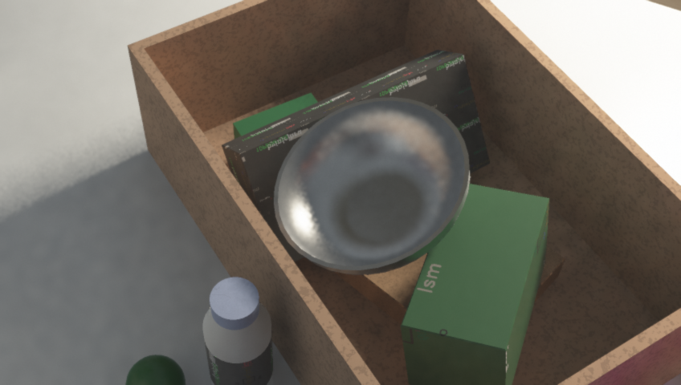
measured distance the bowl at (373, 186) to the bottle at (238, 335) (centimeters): 15.0
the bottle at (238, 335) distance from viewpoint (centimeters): 59.4
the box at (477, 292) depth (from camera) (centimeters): 59.9
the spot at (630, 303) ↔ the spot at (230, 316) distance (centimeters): 31.6
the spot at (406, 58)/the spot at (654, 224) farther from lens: spot at (406, 58)
